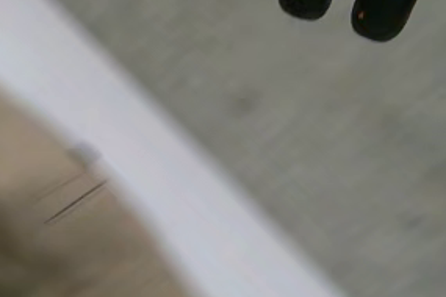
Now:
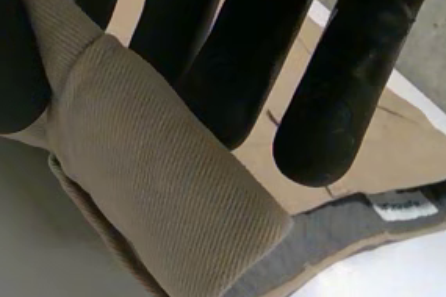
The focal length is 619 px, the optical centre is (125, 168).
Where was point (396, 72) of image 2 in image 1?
[135, 88]
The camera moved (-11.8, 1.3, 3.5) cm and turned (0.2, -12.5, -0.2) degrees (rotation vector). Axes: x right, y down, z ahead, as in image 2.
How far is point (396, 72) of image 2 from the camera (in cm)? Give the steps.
Same point in image 1: (135, 88)
Lens distortion: small
Corrected for the turn = (135, 88) rotated by (-0.2, 12.5, 0.2) degrees = (273, 88)
Shift in x = 273 - 396 = -123 px
Pixels from centre = 273 - 125 = 148 px
Depth = (focal length * move right - pixels from centre * move ahead) / shift = (619 * (-11.8) - 148 * 3.5) / (-123) = (-7304.2 - 518) / (-123) = -7822.2 / (-123) = 63.6 cm
